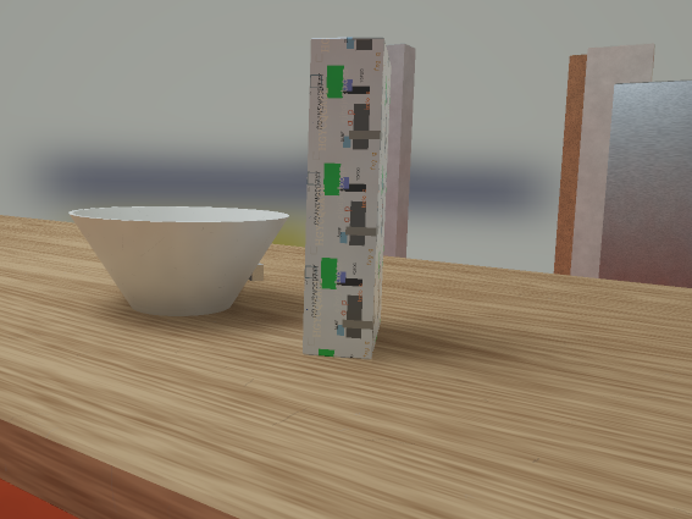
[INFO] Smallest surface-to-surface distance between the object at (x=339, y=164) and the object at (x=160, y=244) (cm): 3.3
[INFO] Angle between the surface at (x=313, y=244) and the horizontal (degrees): 90
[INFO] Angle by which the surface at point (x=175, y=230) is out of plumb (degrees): 31
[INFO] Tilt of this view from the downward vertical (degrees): 82
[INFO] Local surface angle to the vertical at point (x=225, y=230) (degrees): 31
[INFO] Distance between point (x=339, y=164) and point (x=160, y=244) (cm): 13.3
